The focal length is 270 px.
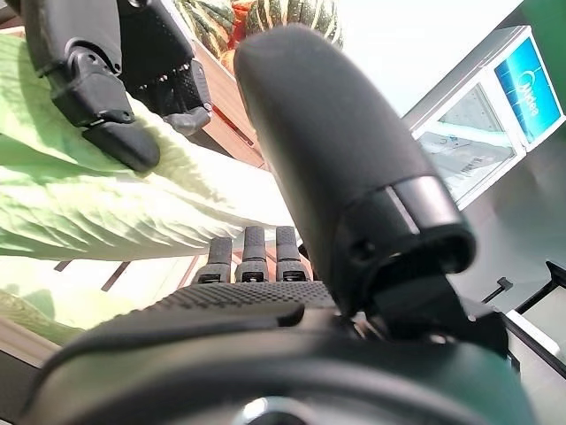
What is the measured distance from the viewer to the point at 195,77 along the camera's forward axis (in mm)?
207

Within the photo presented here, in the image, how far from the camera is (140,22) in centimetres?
17.5

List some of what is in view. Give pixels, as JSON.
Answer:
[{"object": "cabbage", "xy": [133, 212]}]

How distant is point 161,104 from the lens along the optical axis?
0.210 metres

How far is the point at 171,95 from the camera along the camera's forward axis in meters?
0.207

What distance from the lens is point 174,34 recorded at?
187 mm

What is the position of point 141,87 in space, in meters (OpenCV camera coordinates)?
(-0.108, -0.094, 0.208)

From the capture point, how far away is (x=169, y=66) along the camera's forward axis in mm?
200

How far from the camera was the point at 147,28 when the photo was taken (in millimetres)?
179

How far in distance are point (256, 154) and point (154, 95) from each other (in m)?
0.293

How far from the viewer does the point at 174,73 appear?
20.3 cm

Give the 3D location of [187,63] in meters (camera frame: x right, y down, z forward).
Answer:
(-0.070, -0.110, 0.203)
